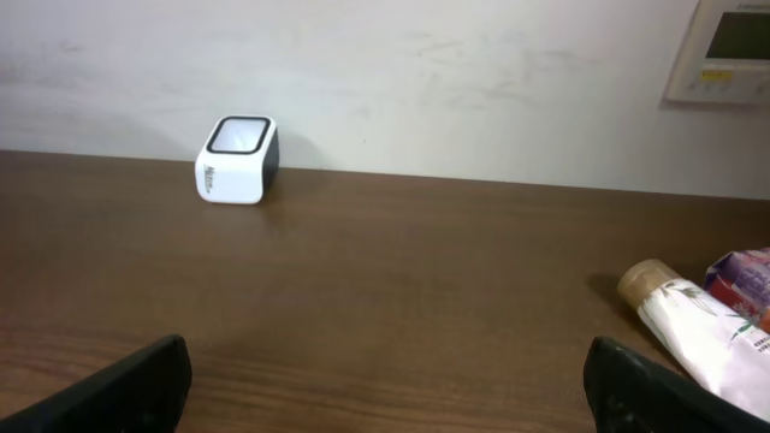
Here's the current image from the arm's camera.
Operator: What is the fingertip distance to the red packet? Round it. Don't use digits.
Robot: Forty-one centimetres
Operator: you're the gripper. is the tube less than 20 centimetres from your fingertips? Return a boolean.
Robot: False
